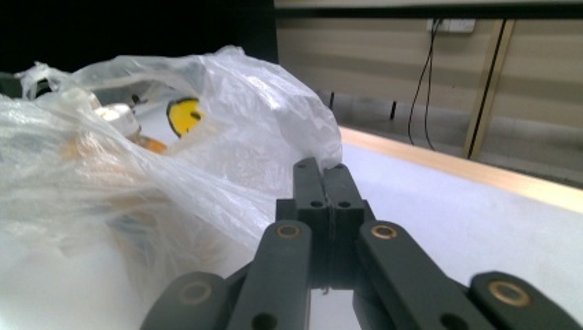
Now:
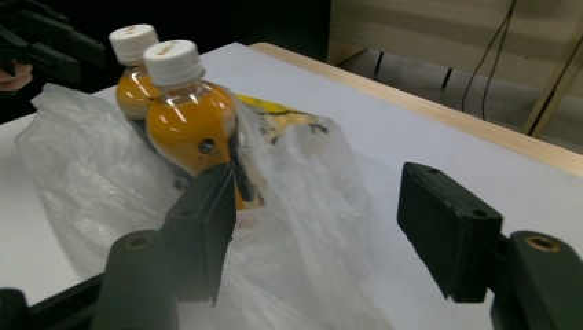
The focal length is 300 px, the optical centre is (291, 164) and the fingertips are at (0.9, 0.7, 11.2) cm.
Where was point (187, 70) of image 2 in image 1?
[127, 127]
